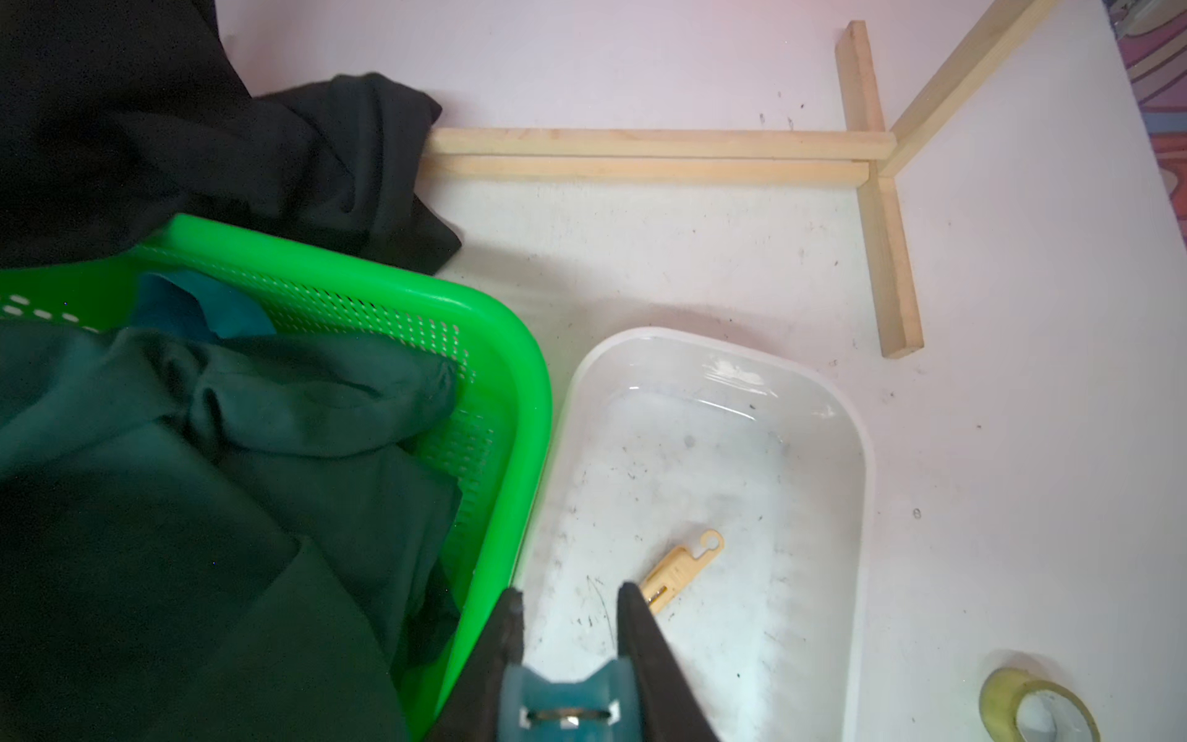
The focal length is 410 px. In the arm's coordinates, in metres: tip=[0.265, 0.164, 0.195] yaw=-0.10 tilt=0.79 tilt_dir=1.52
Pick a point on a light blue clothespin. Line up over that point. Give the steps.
Light blue clothespin: pixel (565, 701)
Where the gripper would land: (589, 550)
Offset right in the picture ≈ 0.000 m
Offset up in the picture ≈ -0.009 m
Picture right, in the arm's axes = (cos(yaw), sin(yaw)) = (cos(-0.10), sin(-0.10)) = (0.995, -0.100)
Picture up, in the arm's axes = (-sin(yaw), cos(yaw)) = (0.100, 0.995)
Move = offset right × picture right + offset up × picture up = 0.000 × (0.995, -0.100) + (-0.009) × (0.100, 0.995) = (-0.001, -0.009) m
Target = tip + move = (0.265, 0.164) + (-0.001, -0.009) = (0.264, 0.155) m
Distance to move = √((-0.001)² + (-0.009)²) = 0.009 m
Lined up before the move (within 0.02 m)? 0.009 < 0.02, so yes
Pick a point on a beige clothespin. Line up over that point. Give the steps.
Beige clothespin: pixel (680, 567)
Where the gripper would land: (589, 550)
Offset right in the picture ≈ 0.057 m
Offset up in the picture ≈ -0.007 m
Picture right, in the arm's axes = (cos(yaw), sin(yaw)) = (cos(-0.10), sin(-0.10)) = (0.995, -0.100)
Picture up, in the arm's axes = (-sin(yaw), cos(yaw)) = (0.100, 0.995)
Move = offset right × picture right + offset up × picture up = 0.057 × (0.995, -0.100) + (-0.007) × (0.100, 0.995) = (0.056, -0.013) m
Target = tip + move = (0.265, 0.164) + (0.056, -0.013) = (0.321, 0.151) m
Distance to move = √(0.056² + (-0.013)²) = 0.057 m
Lined up before the move (within 0.02 m)? 0.057 ≥ 0.02, so no
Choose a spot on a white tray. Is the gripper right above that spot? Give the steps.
White tray: pixel (853, 436)
Where the gripper would land: (589, 550)
Offset right in the picture ≈ 0.147 m
Offset up in the picture ≈ 0.060 m
Picture right, in the arm's axes = (cos(yaw), sin(yaw)) = (cos(-0.10), sin(-0.10)) = (0.995, -0.100)
Picture up, in the arm's axes = (-sin(yaw), cos(yaw)) = (0.100, 0.995)
Move = offset right × picture right + offset up × picture up = 0.147 × (0.995, -0.100) + 0.060 × (0.100, 0.995) = (0.152, 0.045) m
Target = tip + move = (0.265, 0.164) + (0.152, 0.045) = (0.417, 0.209) m
Distance to move = √(0.152² + 0.045²) = 0.159 m
Lined up (within 0.02 m)? 0.159 ≥ 0.02, so no
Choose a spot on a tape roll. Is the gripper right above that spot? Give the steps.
Tape roll: pixel (1034, 707)
Where the gripper would land: (589, 550)
Offset right in the picture ≈ 0.245 m
Offset up in the picture ≈ -0.070 m
Picture right, in the arm's axes = (cos(yaw), sin(yaw)) = (cos(-0.10), sin(-0.10)) = (0.995, -0.100)
Picture up, in the arm's axes = (-sin(yaw), cos(yaw)) = (0.100, 0.995)
Move = offset right × picture right + offset up × picture up = 0.245 × (0.995, -0.100) + (-0.070) × (0.100, 0.995) = (0.237, -0.094) m
Target = tip + move = (0.265, 0.164) + (0.237, -0.094) = (0.502, 0.070) m
Distance to move = √(0.237² + (-0.094)²) = 0.255 m
Lined up (within 0.02 m)? 0.255 ≥ 0.02, so no
